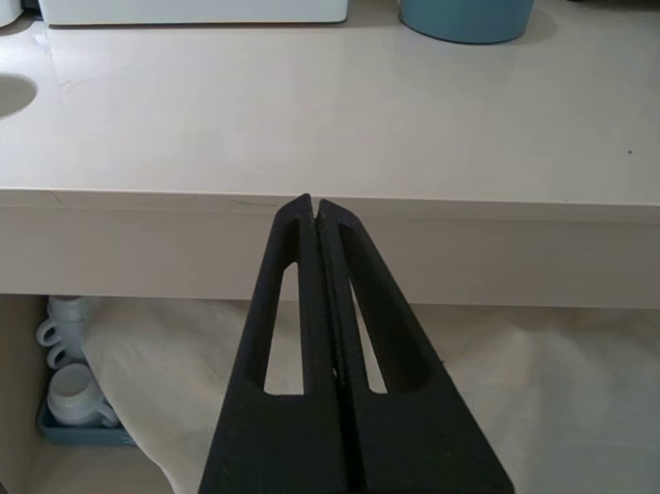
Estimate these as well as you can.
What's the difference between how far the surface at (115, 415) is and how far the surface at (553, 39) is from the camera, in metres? 0.161 m.
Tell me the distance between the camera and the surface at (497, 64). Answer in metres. About 0.499 m from the camera.
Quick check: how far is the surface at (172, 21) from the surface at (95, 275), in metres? ~0.255 m
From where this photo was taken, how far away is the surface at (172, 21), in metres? Close to 0.509 m.
